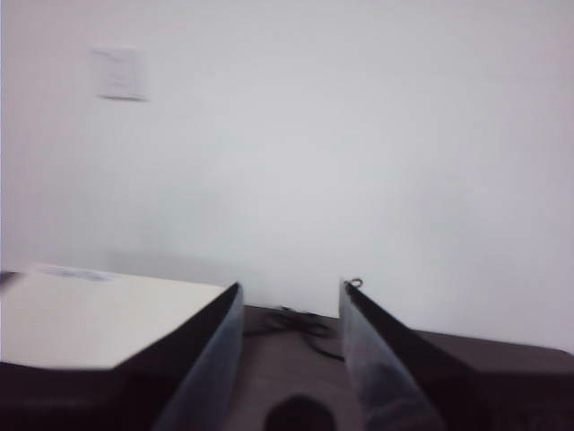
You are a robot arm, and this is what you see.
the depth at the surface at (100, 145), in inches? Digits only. 31.2
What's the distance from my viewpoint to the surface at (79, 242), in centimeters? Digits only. 92.3
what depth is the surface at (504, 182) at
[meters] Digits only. 0.714
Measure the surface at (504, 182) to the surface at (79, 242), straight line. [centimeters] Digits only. 89.1
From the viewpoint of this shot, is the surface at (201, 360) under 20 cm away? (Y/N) Y
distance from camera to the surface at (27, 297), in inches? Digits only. 25.4
